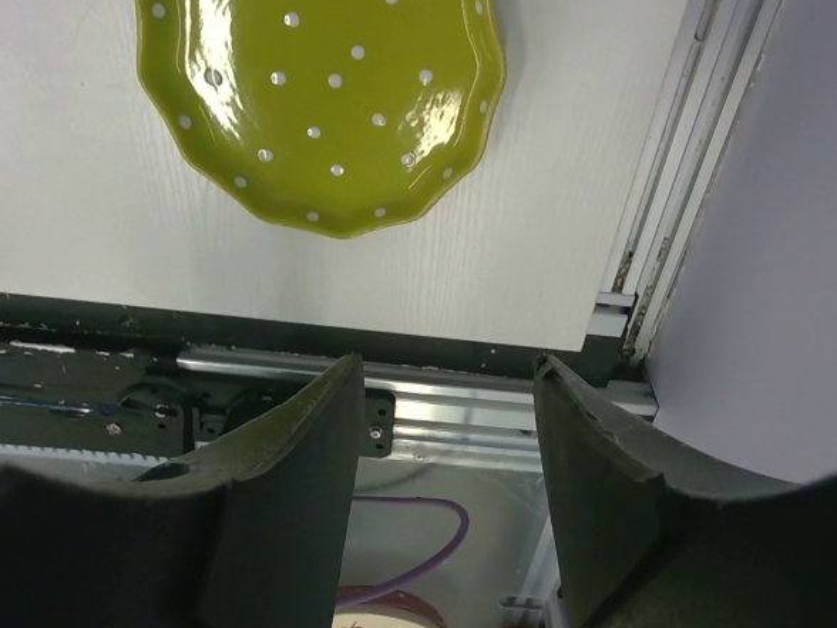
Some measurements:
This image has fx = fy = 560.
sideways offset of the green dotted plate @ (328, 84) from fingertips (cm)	6.9 left
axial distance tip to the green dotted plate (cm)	21.0
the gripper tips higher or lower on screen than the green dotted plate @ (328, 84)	lower
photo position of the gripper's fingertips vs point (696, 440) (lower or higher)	higher
